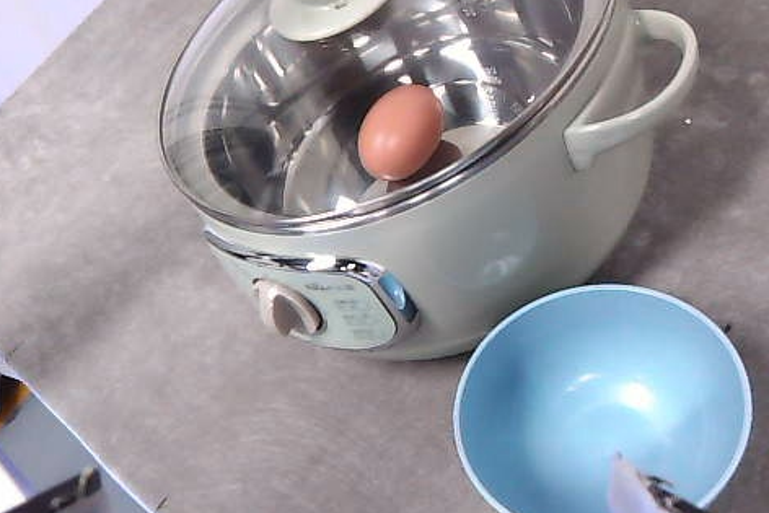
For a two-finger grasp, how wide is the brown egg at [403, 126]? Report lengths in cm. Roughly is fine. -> approx. 5 cm
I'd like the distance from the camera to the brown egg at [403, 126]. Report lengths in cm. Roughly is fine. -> approx. 40 cm
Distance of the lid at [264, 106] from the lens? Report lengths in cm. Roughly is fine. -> approx. 45 cm
